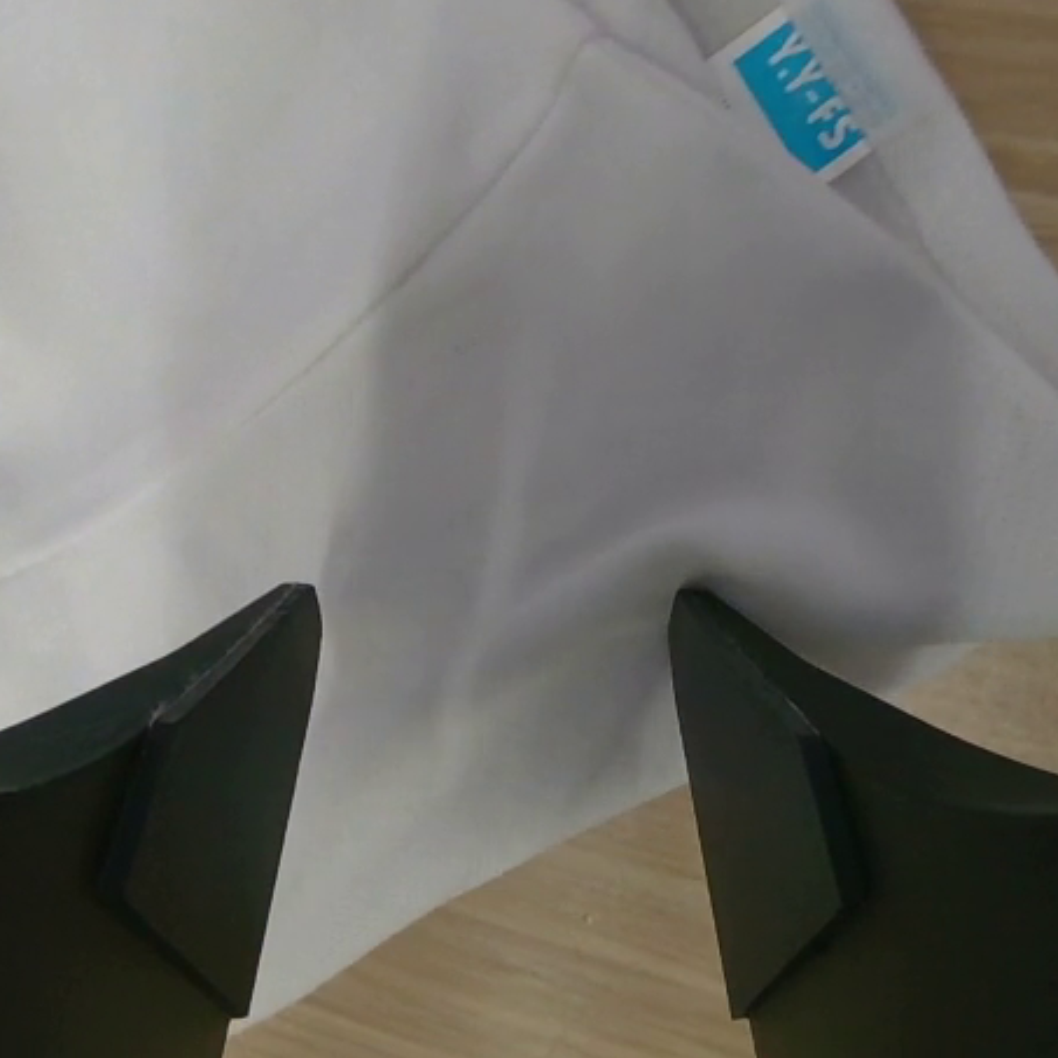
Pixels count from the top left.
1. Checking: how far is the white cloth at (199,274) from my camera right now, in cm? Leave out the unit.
16.5
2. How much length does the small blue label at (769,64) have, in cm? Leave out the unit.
2.5
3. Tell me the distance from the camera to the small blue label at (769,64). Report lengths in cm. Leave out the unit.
13.4
